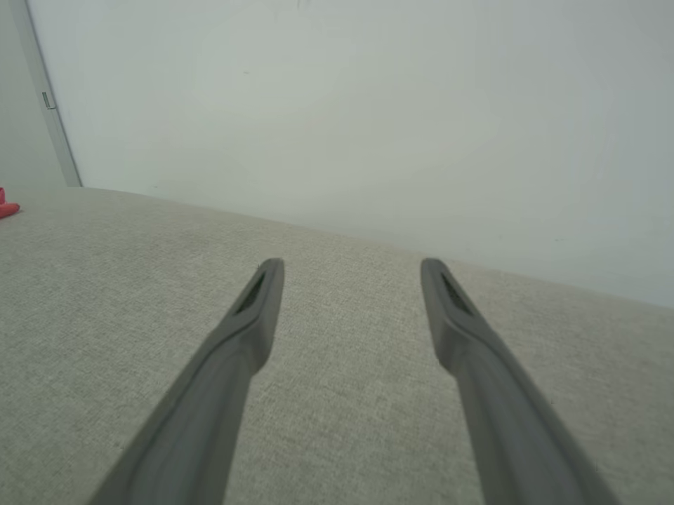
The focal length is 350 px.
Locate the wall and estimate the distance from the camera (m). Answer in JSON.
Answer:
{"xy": [390, 104], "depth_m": 0.467}

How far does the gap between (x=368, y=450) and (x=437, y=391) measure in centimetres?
5.0

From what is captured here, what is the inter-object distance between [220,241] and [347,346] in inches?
7.52

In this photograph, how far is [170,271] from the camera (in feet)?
0.918

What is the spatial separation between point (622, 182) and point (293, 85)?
1.507ft

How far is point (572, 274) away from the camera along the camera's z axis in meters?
0.453

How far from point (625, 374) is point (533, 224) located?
29.7 centimetres

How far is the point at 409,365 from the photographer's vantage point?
0.191 meters

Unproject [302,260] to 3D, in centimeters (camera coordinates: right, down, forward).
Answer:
(-3.0, 0.7, 30.5)

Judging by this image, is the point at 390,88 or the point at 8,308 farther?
the point at 390,88

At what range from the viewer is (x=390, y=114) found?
47.2 cm

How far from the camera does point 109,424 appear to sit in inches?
6.17

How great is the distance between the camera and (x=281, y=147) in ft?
1.871

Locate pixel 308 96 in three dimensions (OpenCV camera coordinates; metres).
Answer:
(-0.043, -0.237, 0.513)

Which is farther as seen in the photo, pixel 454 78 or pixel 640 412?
pixel 454 78

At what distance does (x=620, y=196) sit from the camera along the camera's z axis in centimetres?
39.4

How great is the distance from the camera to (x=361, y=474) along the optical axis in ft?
0.455

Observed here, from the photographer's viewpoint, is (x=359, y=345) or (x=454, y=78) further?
(x=454, y=78)
